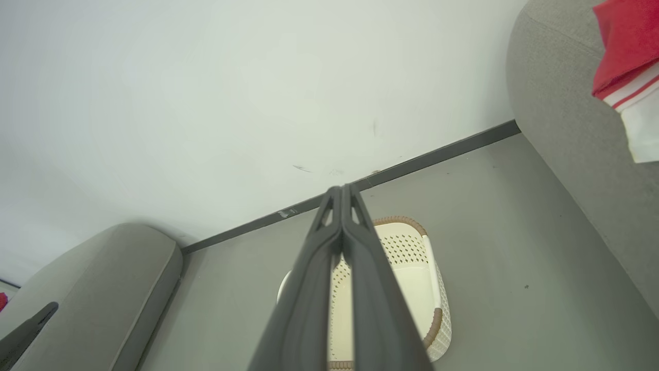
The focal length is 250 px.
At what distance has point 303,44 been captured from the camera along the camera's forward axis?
19.38 inches

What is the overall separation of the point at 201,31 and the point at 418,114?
0.484 meters

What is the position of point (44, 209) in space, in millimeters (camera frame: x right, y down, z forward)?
(-1266, 113, 1063)

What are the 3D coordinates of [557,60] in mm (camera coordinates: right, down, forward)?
(274, -149, 291)

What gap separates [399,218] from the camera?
1.496 ft

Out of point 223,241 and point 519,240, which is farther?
point 223,241

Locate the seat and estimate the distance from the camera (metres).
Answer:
(566, 128), 0.304 metres

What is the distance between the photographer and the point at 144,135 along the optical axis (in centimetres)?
70.8

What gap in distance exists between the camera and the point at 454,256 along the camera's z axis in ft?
1.645

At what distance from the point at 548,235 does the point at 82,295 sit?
123.8 cm

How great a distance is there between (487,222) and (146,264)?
1.134 metres

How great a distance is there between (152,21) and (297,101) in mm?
320

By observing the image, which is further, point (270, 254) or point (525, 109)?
point (270, 254)

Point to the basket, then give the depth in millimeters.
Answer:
(412, 257), 510 millimeters

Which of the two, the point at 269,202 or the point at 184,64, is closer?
the point at 184,64

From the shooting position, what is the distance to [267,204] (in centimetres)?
88.5

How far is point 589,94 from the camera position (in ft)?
0.797

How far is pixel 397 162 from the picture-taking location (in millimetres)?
691

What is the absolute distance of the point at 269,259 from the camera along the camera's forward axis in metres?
0.829
